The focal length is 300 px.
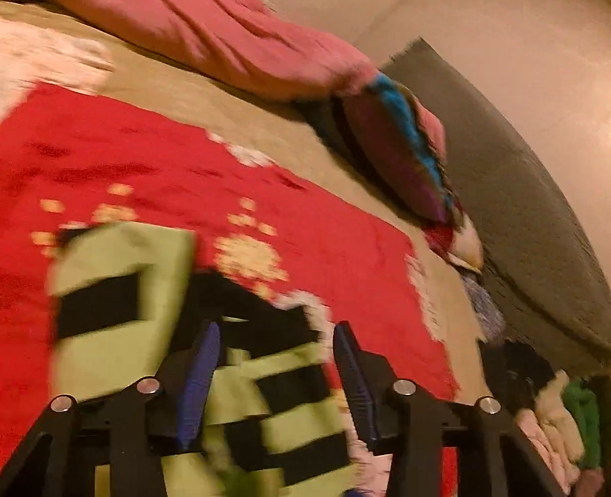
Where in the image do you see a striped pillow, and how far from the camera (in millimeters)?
[397, 145], 722 millimeters

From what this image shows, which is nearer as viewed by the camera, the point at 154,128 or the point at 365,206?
the point at 154,128

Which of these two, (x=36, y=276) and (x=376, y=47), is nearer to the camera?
(x=36, y=276)

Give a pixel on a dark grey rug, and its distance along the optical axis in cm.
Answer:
(525, 225), 109.9 cm

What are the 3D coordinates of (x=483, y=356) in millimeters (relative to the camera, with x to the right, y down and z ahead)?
(565, 329, 787)

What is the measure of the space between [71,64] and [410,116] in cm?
72.8

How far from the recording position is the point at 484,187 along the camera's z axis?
1267 millimetres

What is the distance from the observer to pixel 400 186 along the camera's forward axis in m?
0.829

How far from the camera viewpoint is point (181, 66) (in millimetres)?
540

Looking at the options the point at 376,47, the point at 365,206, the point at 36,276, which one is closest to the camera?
the point at 36,276

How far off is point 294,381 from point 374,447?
0.781 feet

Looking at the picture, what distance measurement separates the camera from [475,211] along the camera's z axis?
127.4 cm

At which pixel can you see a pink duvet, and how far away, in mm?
(204, 32), 504 mm

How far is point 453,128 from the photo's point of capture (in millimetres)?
1434

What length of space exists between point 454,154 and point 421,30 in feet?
4.614

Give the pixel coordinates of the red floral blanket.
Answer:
[8, 194]

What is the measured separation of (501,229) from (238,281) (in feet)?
4.215

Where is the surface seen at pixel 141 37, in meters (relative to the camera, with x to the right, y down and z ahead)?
(-0.332, -0.452, 0.452)

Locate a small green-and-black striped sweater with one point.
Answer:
[116,318]

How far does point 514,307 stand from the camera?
1.054 m

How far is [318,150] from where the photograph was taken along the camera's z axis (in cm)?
75.2

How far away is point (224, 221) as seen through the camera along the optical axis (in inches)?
14.84
